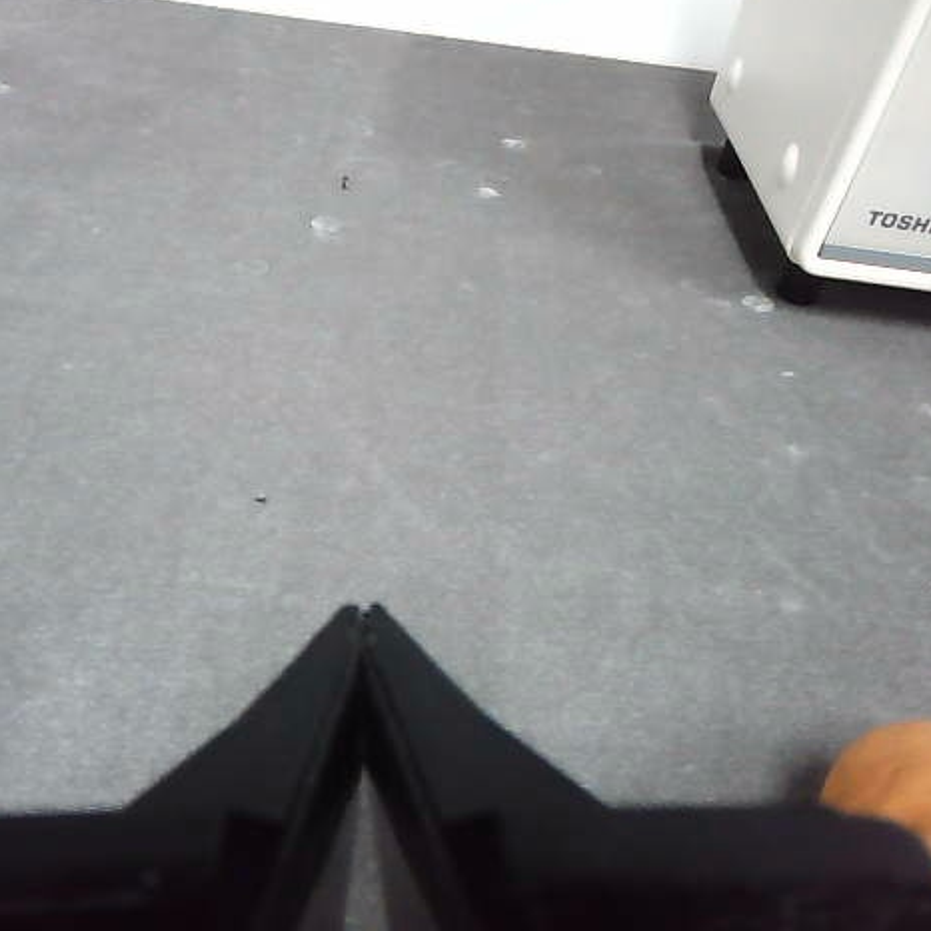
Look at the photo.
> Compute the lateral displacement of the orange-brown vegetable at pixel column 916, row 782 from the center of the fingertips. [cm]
Roughly 10.9 centimeters to the right for the orange-brown vegetable at pixel column 916, row 782.
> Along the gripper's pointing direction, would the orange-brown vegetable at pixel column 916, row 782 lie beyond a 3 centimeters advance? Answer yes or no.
Yes.
